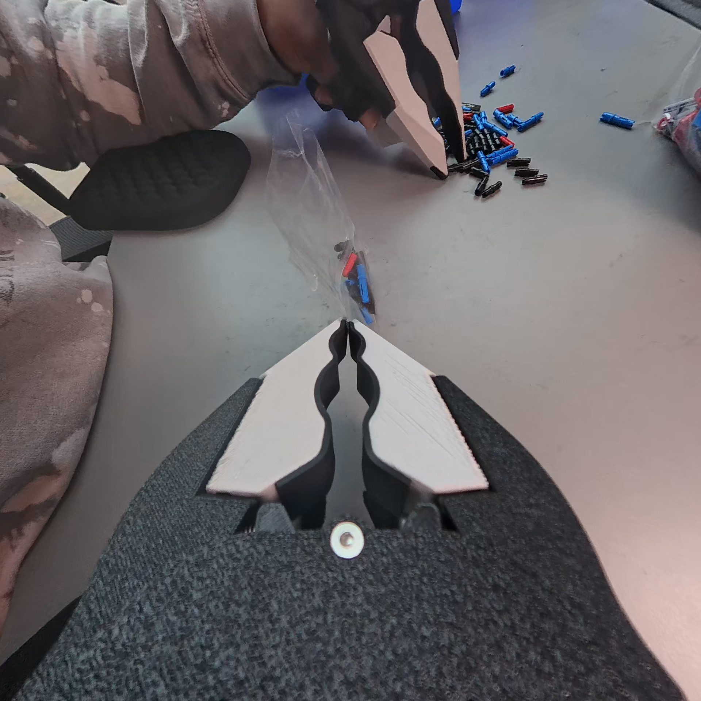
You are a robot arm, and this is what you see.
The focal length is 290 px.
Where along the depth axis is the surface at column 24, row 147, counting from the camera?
Relative to the camera, the surface at column 24, row 147 sits at a depth of 28.2 centimeters.
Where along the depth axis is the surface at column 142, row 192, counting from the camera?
Relative to the camera, the surface at column 142, row 192 sits at a depth of 27.3 centimeters.
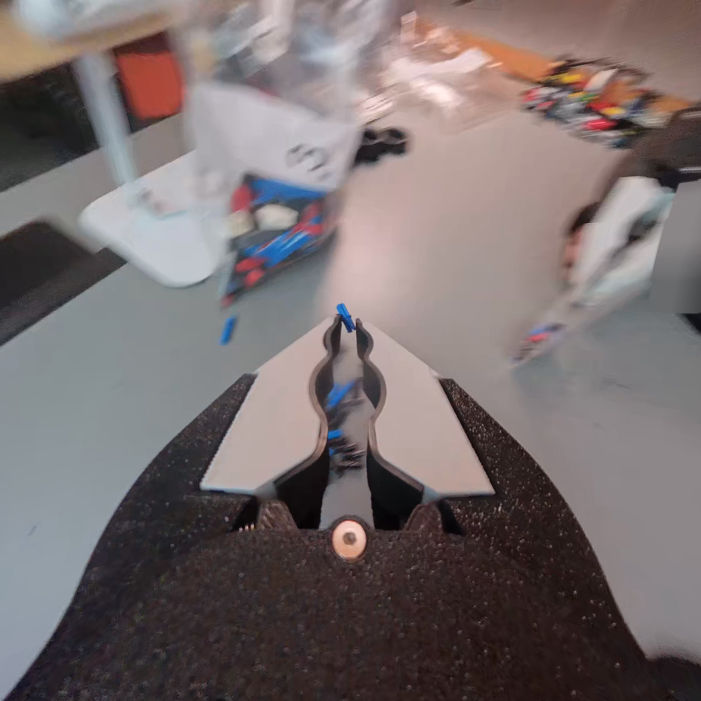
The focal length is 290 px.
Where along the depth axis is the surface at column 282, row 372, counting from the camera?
Relative to the camera, the surface at column 282, row 372 sits at a depth of 9.7 centimeters.
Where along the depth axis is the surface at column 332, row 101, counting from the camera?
Relative to the camera, the surface at column 332, row 101 sits at a depth of 16.2 centimeters.
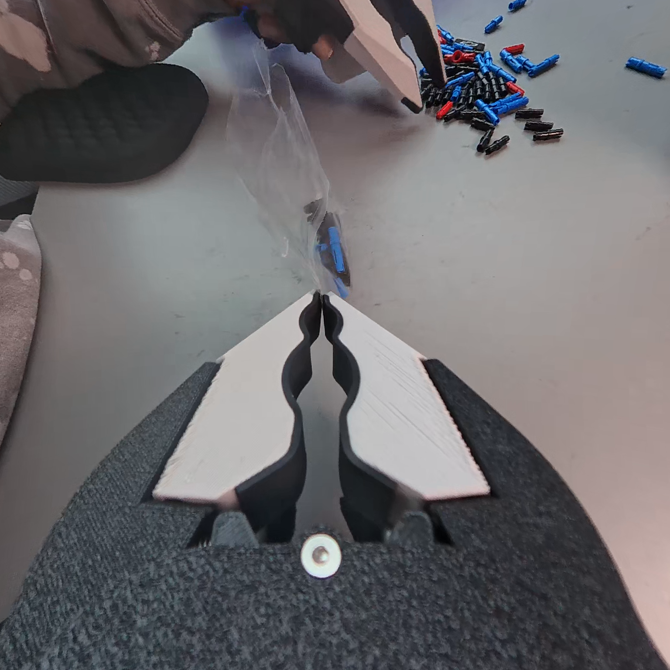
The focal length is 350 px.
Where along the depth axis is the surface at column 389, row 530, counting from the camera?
Relative to the camera, the surface at column 389, row 530 sits at a depth of 7.3 centimeters.
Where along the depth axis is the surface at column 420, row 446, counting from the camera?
Relative to the camera, the surface at column 420, row 446 sits at a depth of 7.4 centimeters.
